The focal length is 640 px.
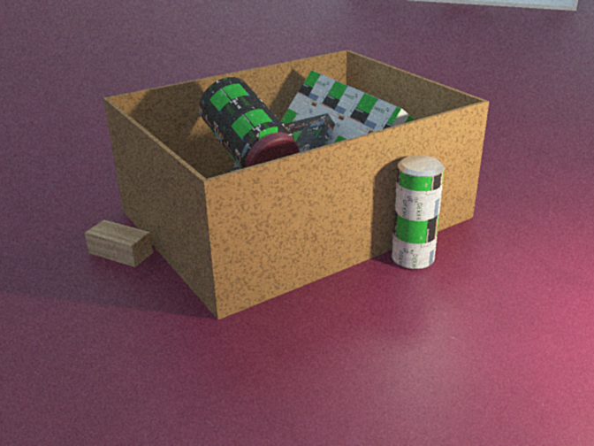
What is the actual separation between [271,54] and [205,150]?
2.461 ft

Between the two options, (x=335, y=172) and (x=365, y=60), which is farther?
(x=365, y=60)

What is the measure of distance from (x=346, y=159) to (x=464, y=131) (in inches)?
7.37

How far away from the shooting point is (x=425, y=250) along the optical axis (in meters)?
0.77

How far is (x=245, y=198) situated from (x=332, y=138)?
9.74 inches

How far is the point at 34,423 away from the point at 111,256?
0.27 m

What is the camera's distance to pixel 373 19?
6.413 feet

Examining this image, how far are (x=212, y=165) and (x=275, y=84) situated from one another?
157 mm

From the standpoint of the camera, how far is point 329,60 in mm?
1010

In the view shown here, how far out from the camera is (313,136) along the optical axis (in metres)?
0.83

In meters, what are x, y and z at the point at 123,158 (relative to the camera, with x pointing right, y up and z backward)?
(-0.228, 0.084, -0.844)

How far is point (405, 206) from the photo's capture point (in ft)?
2.44

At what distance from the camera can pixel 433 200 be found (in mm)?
735

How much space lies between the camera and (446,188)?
32.84 inches

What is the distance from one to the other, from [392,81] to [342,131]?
150mm

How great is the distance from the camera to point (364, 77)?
3.285ft

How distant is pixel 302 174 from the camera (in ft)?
2.25

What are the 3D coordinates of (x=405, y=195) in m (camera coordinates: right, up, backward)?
(0.126, 0.032, -0.736)

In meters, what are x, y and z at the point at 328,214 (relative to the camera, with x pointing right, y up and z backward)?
(0.036, 0.010, -0.734)
